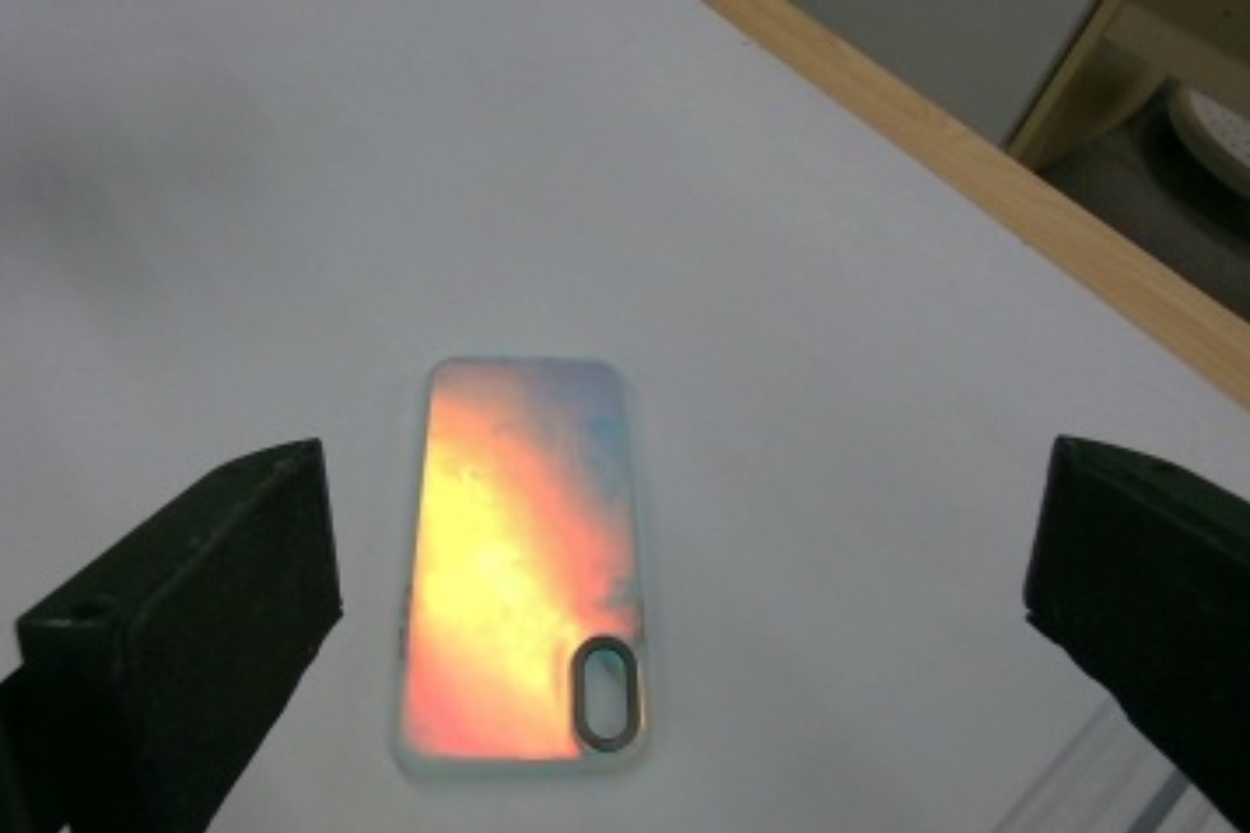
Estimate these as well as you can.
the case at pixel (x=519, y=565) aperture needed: 7.1 cm.
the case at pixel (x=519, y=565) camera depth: 24.3 cm.
